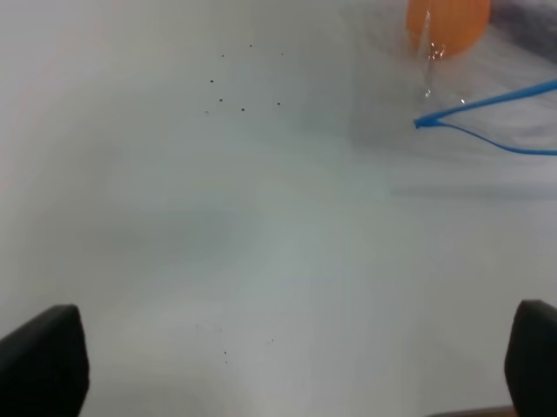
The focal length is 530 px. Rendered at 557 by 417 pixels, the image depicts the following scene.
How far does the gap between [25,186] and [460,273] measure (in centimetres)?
33.3

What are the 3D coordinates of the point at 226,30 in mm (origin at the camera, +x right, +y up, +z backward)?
(-44, 152, -462)

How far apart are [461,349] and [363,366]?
0.071 metres

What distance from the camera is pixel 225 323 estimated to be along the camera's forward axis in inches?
14.76

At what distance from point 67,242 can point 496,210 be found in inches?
12.79

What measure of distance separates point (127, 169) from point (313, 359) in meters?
0.201

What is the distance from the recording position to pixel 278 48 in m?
0.457

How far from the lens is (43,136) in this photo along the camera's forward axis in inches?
16.56

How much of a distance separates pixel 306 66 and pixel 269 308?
0.208 metres

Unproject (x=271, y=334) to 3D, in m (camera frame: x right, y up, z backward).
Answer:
(-0.004, -0.091, -0.373)

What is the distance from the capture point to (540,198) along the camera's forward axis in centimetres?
41.7

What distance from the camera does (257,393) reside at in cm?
35.9

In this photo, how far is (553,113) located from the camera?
1.458ft

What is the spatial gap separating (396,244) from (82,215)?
237 millimetres

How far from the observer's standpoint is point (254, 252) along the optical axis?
15.49 inches

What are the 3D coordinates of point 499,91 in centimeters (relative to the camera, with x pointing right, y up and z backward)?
(18.6, 9.6, -44.8)

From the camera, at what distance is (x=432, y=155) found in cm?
42.7

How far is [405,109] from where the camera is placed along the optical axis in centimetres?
44.1
